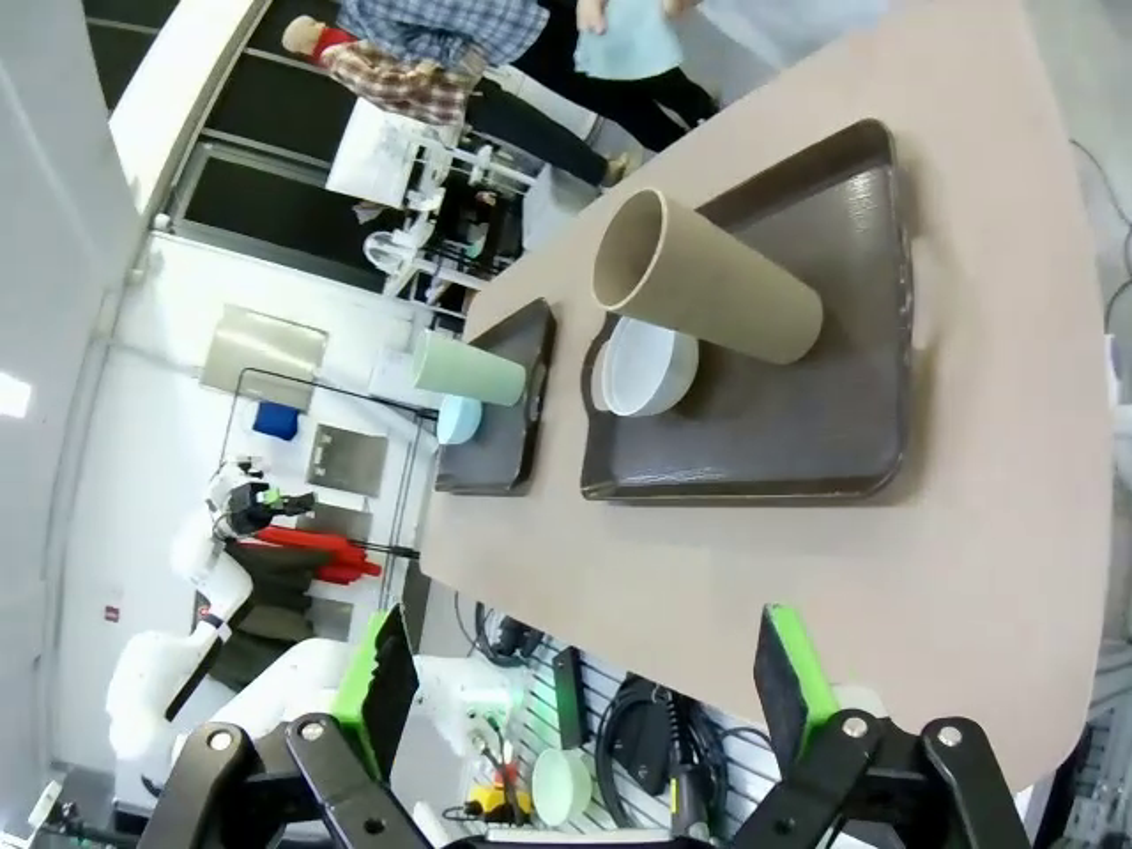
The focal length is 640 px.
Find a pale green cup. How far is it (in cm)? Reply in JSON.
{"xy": [450, 367], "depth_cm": 87.5}
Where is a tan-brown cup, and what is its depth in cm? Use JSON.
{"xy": [669, 269], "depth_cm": 37.2}
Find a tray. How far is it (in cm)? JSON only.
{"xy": [810, 432], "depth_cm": 44.2}
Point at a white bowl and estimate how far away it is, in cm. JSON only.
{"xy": [646, 352], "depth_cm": 61.5}
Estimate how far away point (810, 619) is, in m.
0.41
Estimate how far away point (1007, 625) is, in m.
0.28
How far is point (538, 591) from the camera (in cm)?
76.5
